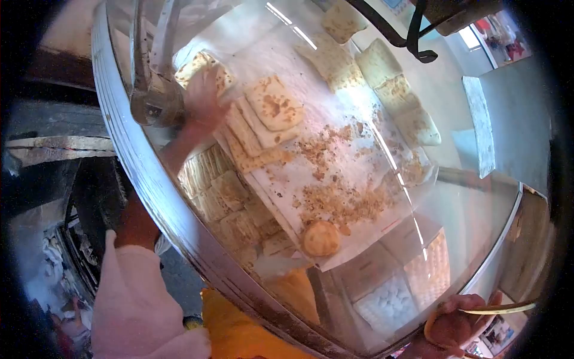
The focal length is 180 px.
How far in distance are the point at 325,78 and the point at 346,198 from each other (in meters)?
0.35

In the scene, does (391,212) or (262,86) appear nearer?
(262,86)

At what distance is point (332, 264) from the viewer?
0.46 m

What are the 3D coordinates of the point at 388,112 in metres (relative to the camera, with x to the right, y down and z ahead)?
(0.316, -0.206, 0.452)

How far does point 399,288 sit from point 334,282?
36.5 cm

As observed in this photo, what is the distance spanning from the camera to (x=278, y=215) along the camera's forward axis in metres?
0.49

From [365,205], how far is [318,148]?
0.21 m

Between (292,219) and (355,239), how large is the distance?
192mm

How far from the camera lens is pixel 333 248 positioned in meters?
0.46

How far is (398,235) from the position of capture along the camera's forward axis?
84.5 cm

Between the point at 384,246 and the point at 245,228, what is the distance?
0.72 m

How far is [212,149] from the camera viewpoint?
727 millimetres

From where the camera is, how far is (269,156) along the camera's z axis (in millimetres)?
461

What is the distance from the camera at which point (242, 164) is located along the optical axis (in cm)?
46.0

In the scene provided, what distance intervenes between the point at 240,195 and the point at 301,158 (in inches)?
14.89

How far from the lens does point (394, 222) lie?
0.44 meters

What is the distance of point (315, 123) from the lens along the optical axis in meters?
0.48

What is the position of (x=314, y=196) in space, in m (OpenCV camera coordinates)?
(0.088, 0.039, 0.502)

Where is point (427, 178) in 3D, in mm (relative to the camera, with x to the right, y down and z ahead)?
(436, -13, 426)

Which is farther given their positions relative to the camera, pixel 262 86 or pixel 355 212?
pixel 355 212
